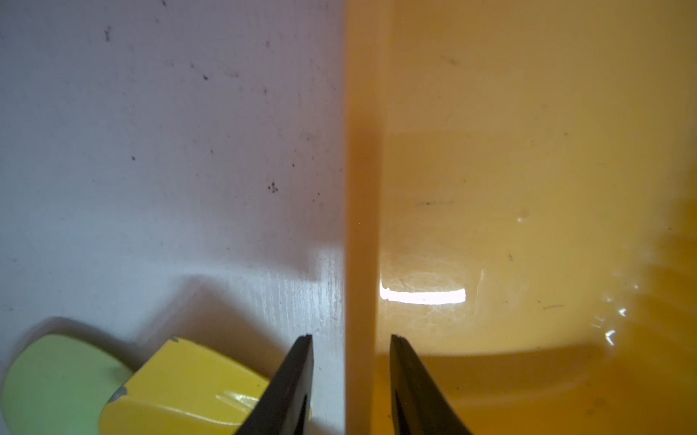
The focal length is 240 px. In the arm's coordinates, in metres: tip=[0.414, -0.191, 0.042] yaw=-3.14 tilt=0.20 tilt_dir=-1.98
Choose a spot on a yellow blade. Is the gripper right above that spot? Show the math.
Yellow blade: pixel (181, 384)
Going straight down, the gripper lands at: (345, 307)
Gap right in the picture ~ -0.078 m
Gap up in the picture ~ -0.030 m
Picture right, in the arm's axes = (cos(yaw), sin(yaw)) = (cos(-3.14), sin(-3.14)) = (-1.000, -0.002)
Picture up, in the arm's axes = (-sin(yaw), cos(yaw)) = (0.002, -1.000)
Move = gap right * picture right + gap up * picture up = -0.078 * (-1.000, -0.002) + (-0.030) * (0.002, -1.000) = (0.078, 0.030) m
Target = tip + move = (0.414, -0.191) + (0.078, 0.030) = (0.492, -0.161) m
Length of the move = sqrt(0.078**2 + 0.030**2) = 0.084 m
Lined up (within 0.02 m)? 0.084 >= 0.02, so no
